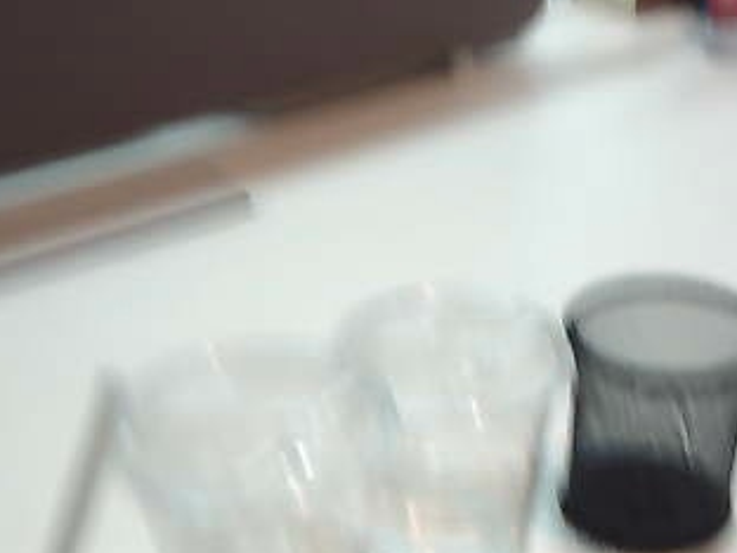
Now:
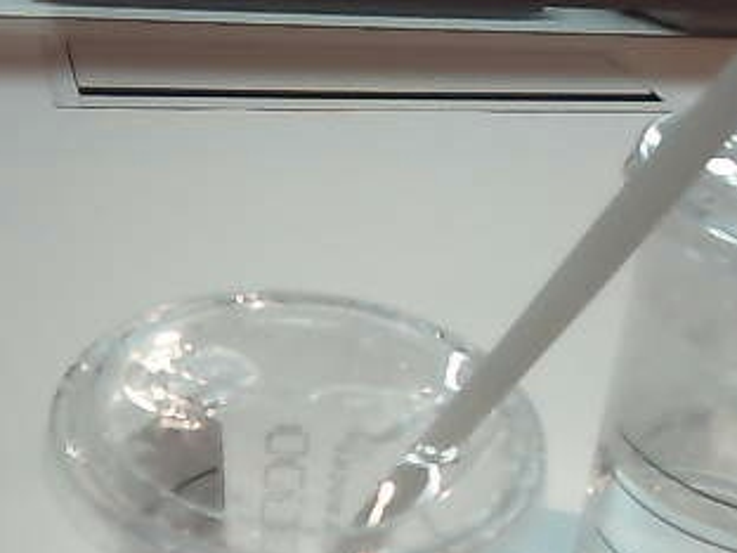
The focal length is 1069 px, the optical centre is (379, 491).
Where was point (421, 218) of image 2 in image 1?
[62, 390]
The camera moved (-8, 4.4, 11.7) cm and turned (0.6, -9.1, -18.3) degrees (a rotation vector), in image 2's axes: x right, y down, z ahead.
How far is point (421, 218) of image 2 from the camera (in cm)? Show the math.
Match in image 1: (62, 390)
Lens distortion: small
Without the rotation = (62, 390) rotated by (-0.6, 9.1, 18.3) degrees = (281, 339)
Shift in x = 281 − 421 = -140 px
Pixels from centre = 281 − 379 = -98 px
Depth = (focal length × move right − pixels from centre × move ahead) / shift = (1069 × (-8) − (-98) × 11.7) / (-140) = (-8552 − (-1146.6)) / (-140) = -7405.4 / (-140) = 52.9 cm
